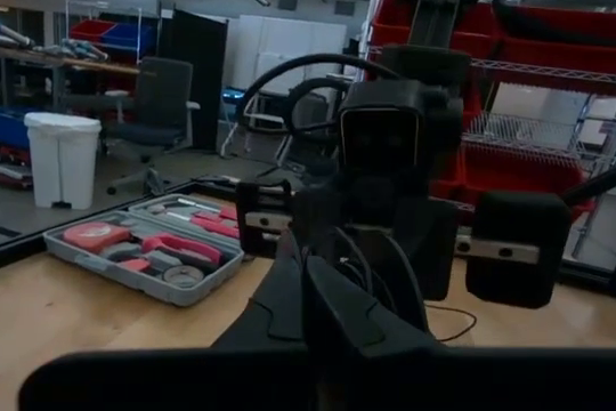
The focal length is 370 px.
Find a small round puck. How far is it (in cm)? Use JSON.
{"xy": [184, 275], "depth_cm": 37.9}
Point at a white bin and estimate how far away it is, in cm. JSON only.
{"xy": [62, 135], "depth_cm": 233.2}
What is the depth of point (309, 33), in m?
4.31
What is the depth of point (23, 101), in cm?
320.3
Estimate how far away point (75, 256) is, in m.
0.38
